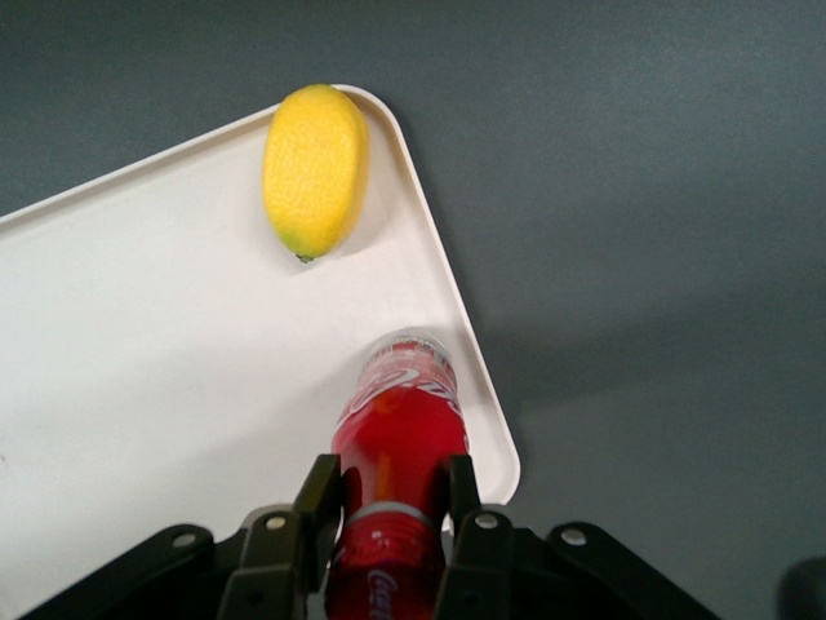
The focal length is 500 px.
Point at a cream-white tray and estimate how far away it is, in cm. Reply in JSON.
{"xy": [169, 375], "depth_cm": 28.8}
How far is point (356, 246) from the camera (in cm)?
27.6
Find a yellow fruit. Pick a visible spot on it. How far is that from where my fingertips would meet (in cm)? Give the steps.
Where the fingertips would meet: pixel (387, 481), depth ≈ 15.5 cm
Yellow fruit: pixel (316, 169), depth ≈ 22.3 cm
Ahead = object depth − fingertip depth = 22.3 − 15.5 = 6.8 cm
Right of the fingertips ≈ -3.6 cm
Down from the fingertips ≈ -11.6 cm
Straight-line distance = √(ahead² + right² + down²) = √(6.8² + (-3.6)² + (-11.6)²) = 13.9 cm
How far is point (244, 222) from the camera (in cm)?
27.4
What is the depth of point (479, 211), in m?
0.274
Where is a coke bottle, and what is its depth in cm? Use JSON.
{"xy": [396, 444], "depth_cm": 14.4}
